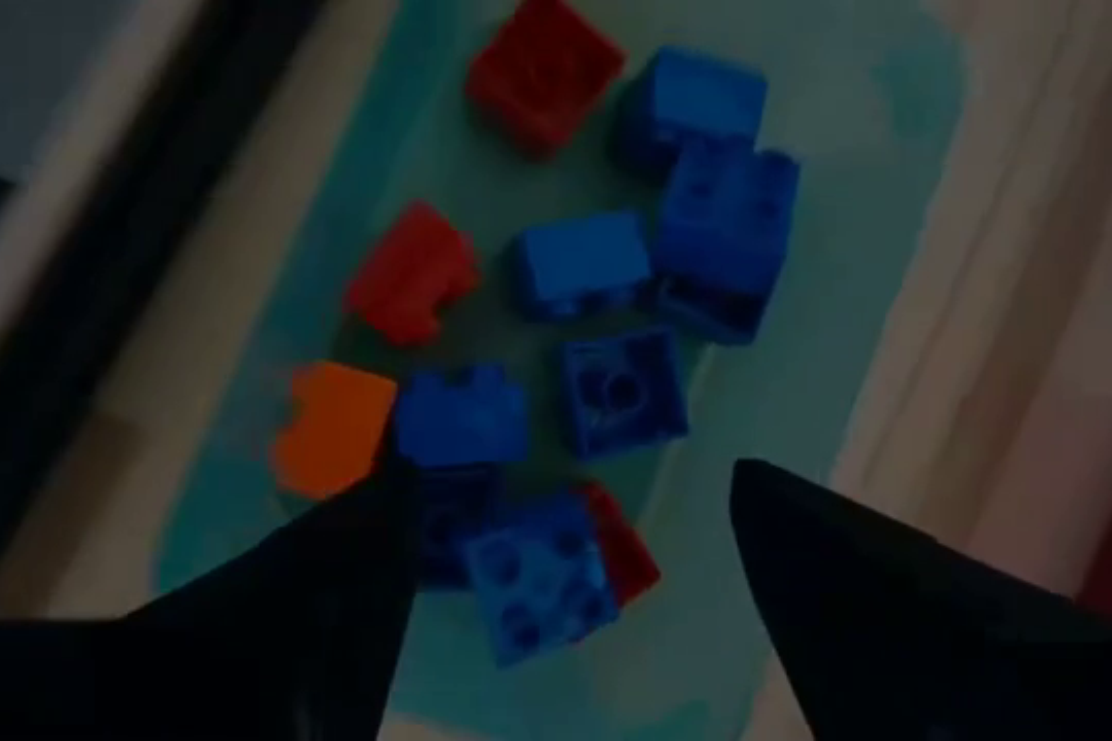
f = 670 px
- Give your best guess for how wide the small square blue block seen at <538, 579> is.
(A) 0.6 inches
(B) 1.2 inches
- (B)
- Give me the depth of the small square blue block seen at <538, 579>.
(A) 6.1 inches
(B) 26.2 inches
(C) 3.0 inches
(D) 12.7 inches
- (A)
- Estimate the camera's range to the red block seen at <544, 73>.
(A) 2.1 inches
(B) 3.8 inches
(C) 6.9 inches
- (C)
